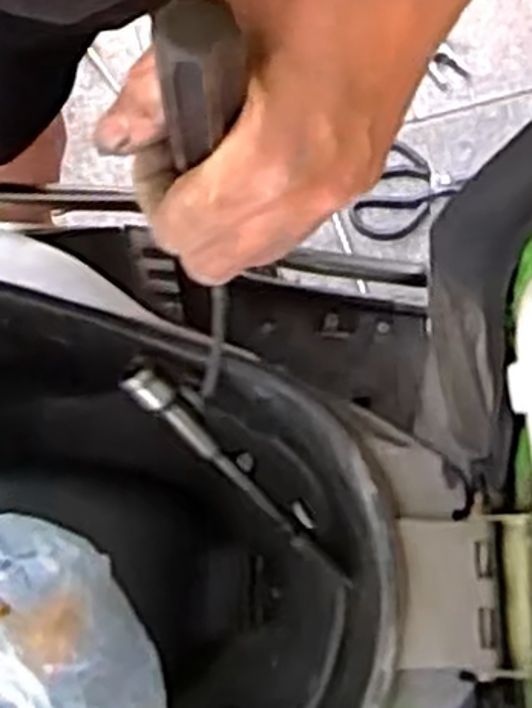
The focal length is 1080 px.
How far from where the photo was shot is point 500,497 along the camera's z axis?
1.839 ft

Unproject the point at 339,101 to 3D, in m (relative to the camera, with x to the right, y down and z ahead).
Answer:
(0.022, -0.076, 0.320)

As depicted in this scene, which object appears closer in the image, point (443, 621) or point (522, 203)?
point (522, 203)

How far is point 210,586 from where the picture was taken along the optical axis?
2.215 ft

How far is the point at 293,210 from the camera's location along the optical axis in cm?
34.2

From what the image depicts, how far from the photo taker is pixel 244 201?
33.2 centimetres

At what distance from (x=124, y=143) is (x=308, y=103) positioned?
70 mm

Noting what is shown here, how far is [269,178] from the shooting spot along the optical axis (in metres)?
0.325

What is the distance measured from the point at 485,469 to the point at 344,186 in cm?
25.3

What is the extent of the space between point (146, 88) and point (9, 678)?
33.9 centimetres

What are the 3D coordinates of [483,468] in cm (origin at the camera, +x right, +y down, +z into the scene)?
(10.8, 5.5, 55.6)

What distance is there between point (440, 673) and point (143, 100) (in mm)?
334

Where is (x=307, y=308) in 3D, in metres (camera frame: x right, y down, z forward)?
(0.034, -0.038, 0.888)

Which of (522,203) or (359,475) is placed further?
(359,475)

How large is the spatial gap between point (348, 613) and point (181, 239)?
40.5cm

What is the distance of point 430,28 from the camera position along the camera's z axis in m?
0.335

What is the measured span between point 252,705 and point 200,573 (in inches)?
3.48

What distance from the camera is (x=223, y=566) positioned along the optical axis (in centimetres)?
68.1

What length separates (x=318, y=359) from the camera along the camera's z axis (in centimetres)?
89.9

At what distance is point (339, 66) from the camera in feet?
1.040
